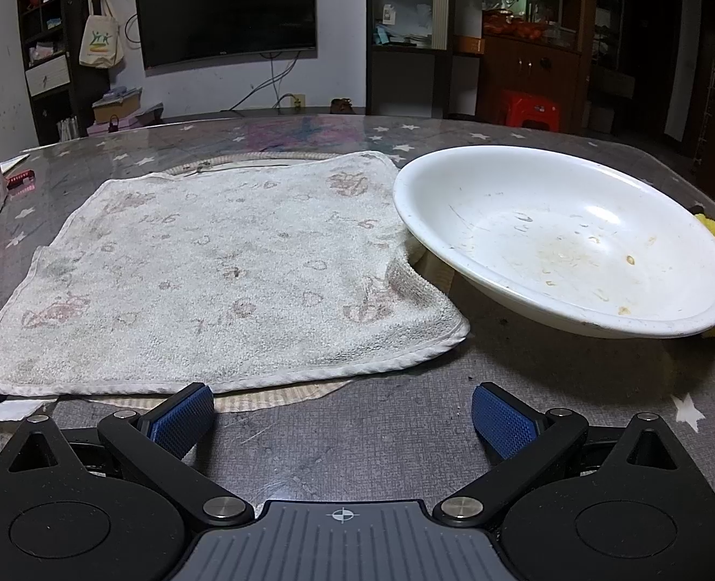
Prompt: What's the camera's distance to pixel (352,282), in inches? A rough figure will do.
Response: 9 inches.

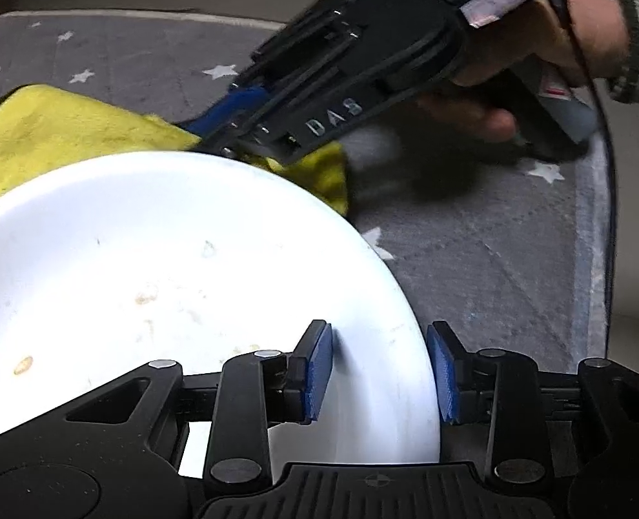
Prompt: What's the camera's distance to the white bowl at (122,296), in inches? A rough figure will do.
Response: 7 inches.

